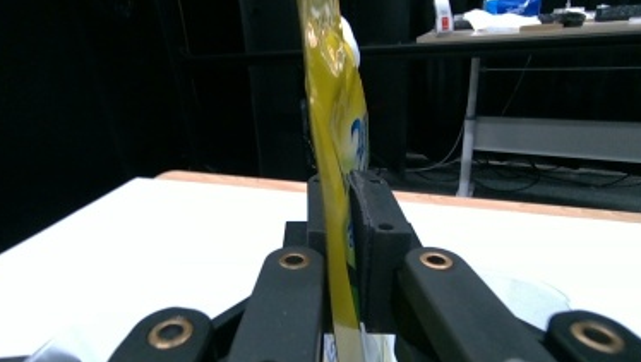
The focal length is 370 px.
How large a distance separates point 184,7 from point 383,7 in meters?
0.746

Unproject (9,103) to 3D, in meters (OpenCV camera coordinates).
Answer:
(-0.825, -0.205, 0.964)

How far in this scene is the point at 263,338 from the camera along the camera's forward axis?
52 mm

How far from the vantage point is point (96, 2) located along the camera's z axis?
115.6 centimetres

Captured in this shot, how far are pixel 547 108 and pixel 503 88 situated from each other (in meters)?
0.203

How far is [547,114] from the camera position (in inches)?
63.50

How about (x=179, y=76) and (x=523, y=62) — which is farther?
(x=523, y=62)

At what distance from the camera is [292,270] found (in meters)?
0.069

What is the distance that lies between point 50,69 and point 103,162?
1.047 ft

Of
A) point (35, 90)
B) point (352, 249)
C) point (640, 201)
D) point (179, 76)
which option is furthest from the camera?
point (640, 201)

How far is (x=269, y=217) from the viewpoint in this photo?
0.442m

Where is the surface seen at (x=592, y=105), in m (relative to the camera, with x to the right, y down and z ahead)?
(1.105, -0.307, 1.540)

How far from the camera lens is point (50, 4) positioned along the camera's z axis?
3.409ft

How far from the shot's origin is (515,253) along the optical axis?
34.3 centimetres

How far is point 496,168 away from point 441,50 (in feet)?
3.726

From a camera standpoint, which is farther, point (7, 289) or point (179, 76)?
point (179, 76)

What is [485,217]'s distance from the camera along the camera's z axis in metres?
0.400

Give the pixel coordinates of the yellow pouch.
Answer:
(335, 112)
